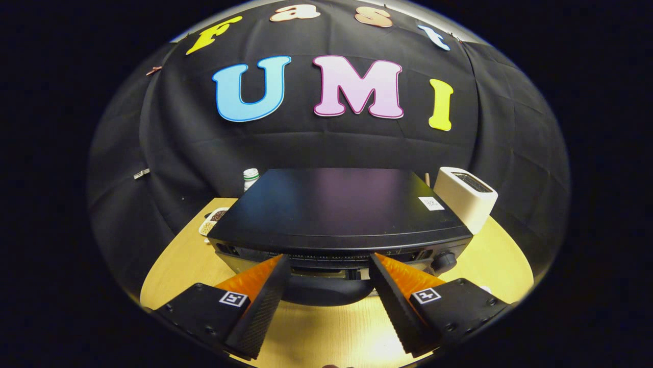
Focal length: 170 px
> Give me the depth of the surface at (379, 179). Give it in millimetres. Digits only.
287
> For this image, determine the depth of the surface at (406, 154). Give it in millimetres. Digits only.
684
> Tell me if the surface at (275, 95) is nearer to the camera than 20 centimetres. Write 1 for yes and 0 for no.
0
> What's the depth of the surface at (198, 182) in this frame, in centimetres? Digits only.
59.8
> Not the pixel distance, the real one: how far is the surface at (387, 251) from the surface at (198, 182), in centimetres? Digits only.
81.9
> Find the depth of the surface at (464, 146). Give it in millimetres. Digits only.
691
